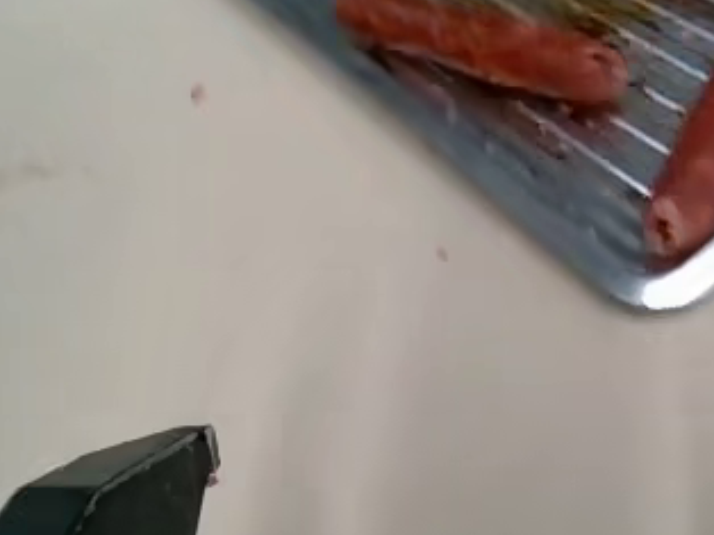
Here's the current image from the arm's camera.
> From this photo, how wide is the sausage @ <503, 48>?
1.9 centimetres.
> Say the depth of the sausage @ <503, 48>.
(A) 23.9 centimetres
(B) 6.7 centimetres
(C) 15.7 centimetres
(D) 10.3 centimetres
A
